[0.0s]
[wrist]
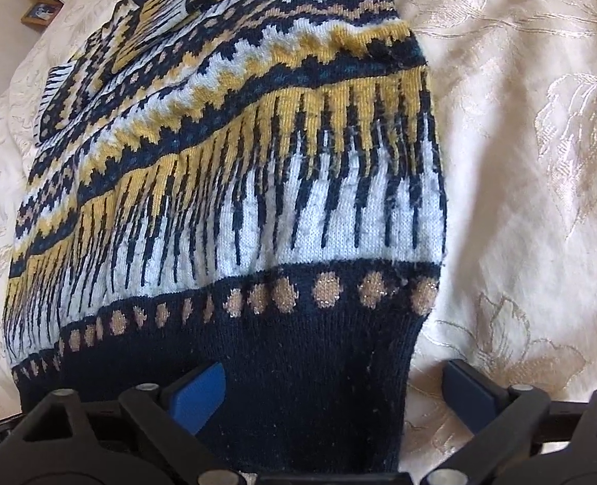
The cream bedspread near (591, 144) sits 0.11 m from the camera.
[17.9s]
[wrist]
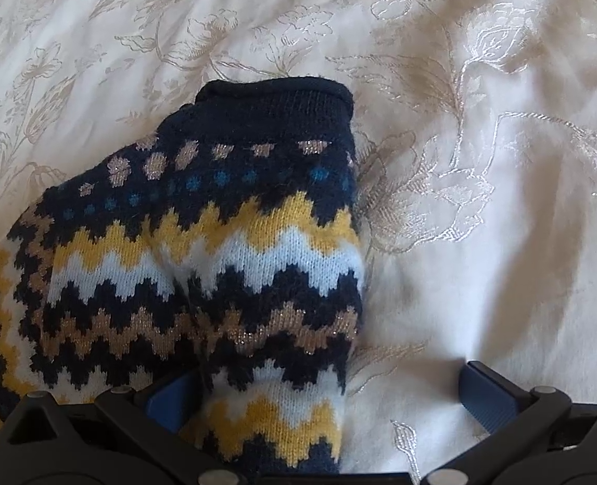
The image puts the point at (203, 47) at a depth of 0.21 m.
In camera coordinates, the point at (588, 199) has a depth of 0.12 m.
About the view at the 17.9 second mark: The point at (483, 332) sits 0.12 m from the camera.
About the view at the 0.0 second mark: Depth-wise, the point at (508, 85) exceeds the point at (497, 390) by 0.04 m.
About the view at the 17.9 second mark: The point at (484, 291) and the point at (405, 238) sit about 0.03 m from each other.
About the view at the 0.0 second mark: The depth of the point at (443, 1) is 0.16 m.
